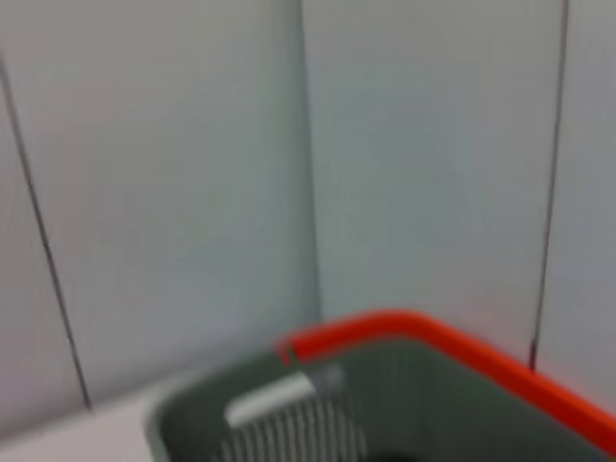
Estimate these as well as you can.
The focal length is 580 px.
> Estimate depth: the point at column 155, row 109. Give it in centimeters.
Approximately 66.7 centimeters
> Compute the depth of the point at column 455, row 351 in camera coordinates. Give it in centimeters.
Approximately 47.5 centimeters
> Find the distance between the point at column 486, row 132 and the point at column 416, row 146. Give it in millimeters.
Approximately 97 millimeters
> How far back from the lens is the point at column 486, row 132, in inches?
Approximately 18.6 inches
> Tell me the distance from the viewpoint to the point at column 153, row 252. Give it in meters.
Approximately 0.734 meters
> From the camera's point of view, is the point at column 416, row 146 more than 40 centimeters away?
Yes
